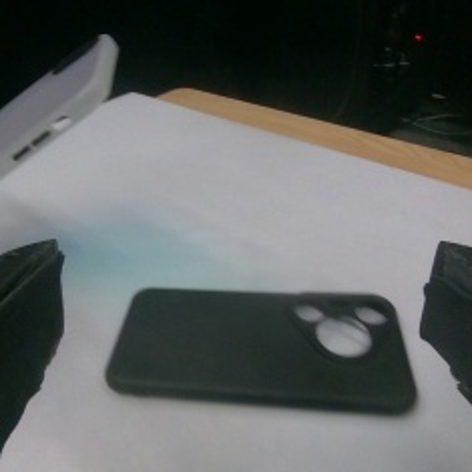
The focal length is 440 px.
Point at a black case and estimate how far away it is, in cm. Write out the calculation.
Location: (262, 348)
Edges: (120, 333), (406, 356)
Span in pixels = √((406 − 120)² + (356 − 333)²) = 287 px
True span ≈ 16.1 cm
Distance from the camera = focal length × true span ÷ span in pixels = 440 × 16.1 ÷ 287 = 24.7 cm
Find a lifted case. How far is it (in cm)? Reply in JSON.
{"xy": [25, 121], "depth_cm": 20.9}
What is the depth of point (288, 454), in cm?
20.5
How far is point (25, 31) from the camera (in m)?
1.055
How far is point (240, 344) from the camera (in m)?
0.247
